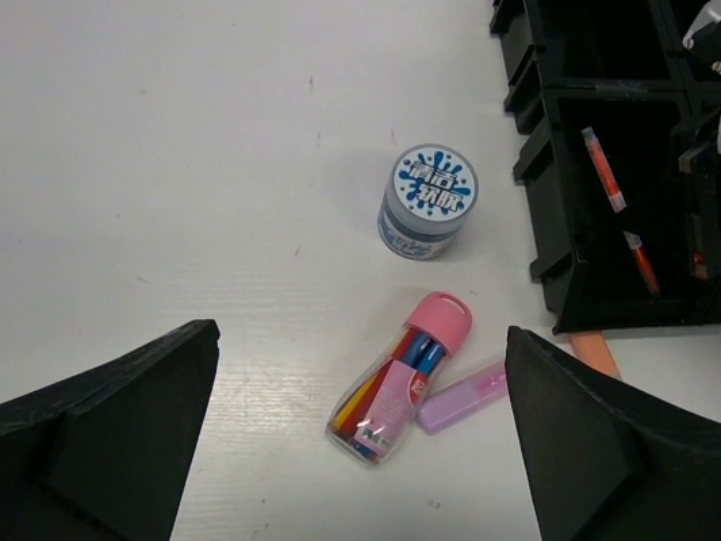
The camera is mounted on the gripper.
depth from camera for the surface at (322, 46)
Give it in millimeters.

Estimated at 486 millimeters.

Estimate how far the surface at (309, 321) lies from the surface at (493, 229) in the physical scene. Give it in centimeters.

My estimate is 17 centimeters.

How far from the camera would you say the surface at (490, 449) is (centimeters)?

Roughly 38 centimeters.

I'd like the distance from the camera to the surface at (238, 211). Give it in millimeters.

427 millimeters.

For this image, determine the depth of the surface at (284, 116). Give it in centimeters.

46 centimeters, roughly.

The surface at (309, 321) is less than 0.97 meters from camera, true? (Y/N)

Y

